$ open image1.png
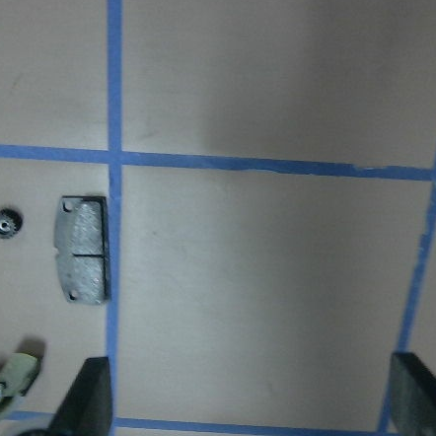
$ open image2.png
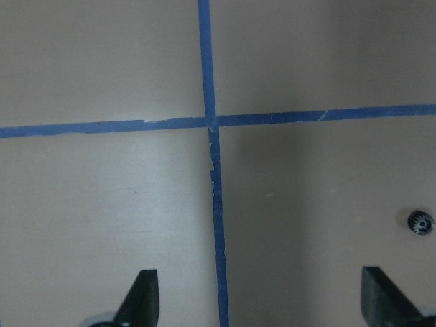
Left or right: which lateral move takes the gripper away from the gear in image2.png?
Left.
